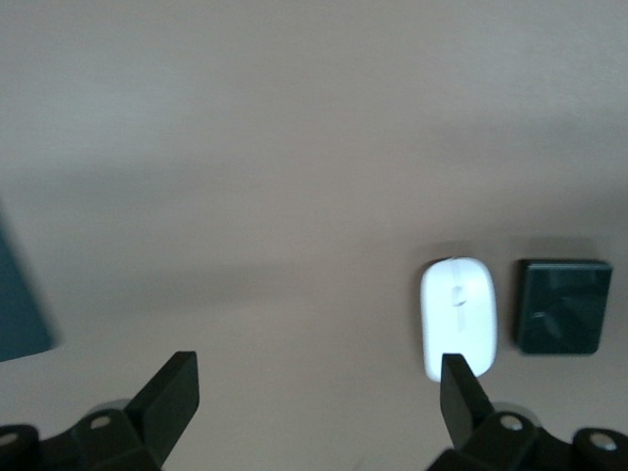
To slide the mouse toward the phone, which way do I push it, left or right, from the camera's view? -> Right.
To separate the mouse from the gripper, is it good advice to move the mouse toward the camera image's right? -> Yes.
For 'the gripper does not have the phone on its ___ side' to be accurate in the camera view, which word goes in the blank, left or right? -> Left.
